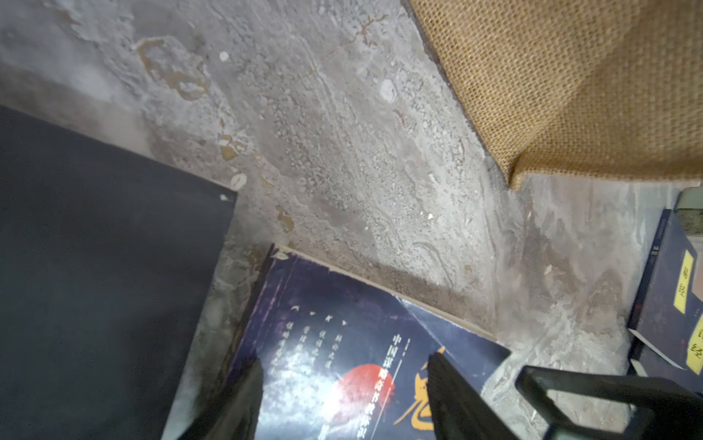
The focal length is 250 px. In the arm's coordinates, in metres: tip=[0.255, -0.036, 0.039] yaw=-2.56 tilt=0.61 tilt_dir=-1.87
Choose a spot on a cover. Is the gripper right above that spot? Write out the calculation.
Cover: at (342, 343)
Going straight down, the gripper lands at: (334, 350)
Gap right in the picture ≈ 0.004 m
Gap up in the picture ≈ 0.002 m
Picture right, in the arm's axes = (cos(yaw), sin(yaw)) = (cos(-2.56), sin(-2.56)) = (-0.836, -0.549)
Picture up, in the arm's axes = (-sin(yaw), cos(yaw)) = (0.549, -0.836)
Move = gap right × picture right + gap up × picture up = 0.004 × (-0.836, -0.549) + 0.002 × (0.549, -0.836) = (-0.002, -0.004) m
Goal = tip + move = (0.255, -0.036) + (-0.002, -0.004) = (0.253, -0.040) m
Length of the move = √((-0.002)² + (-0.004)²) = 0.004 m
Lined up (within 0.02 m)? 0.004 < 0.02, so yes
